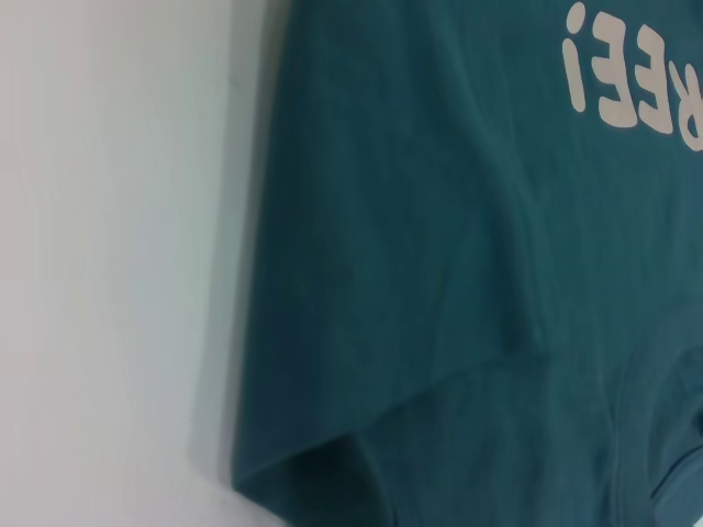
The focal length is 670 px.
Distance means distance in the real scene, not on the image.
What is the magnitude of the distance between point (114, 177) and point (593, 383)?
0.205m

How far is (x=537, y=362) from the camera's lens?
0.824 ft

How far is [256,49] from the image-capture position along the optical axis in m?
0.203

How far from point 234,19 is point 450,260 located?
0.334 ft

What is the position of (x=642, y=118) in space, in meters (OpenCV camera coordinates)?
(0.149, -0.076, 0.339)

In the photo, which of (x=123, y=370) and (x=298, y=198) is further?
(x=298, y=198)

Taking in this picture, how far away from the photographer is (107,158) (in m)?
0.170

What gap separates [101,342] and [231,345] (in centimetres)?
3.5

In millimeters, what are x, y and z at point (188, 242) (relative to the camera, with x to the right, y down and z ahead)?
(-42, -7, 180)

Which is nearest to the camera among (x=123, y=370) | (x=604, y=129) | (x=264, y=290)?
(x=123, y=370)

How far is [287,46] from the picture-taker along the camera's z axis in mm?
207

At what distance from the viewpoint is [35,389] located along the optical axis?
15.3 cm

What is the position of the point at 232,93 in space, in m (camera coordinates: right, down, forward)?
(-0.033, -0.051, 0.195)

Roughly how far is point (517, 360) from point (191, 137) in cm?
13.9

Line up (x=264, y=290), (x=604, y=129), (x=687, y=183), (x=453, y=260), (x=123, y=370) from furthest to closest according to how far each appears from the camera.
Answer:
(x=687, y=183), (x=604, y=129), (x=453, y=260), (x=264, y=290), (x=123, y=370)

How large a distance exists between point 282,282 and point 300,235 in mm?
15

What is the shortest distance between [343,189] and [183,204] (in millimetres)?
48

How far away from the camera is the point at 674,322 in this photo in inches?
12.92

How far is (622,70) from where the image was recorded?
1.091ft

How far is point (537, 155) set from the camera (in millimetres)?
274

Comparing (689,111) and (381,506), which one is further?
(689,111)

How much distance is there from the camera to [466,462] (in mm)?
223

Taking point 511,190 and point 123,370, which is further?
point 511,190
